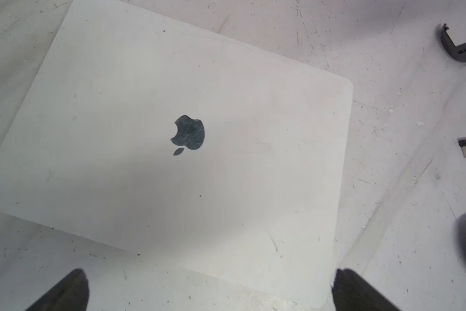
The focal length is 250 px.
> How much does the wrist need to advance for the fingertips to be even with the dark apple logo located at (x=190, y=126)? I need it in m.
0.153 m or so.
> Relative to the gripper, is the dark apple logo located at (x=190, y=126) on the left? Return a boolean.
True
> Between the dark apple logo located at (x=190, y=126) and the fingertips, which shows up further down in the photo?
The fingertips are further down in the photo.
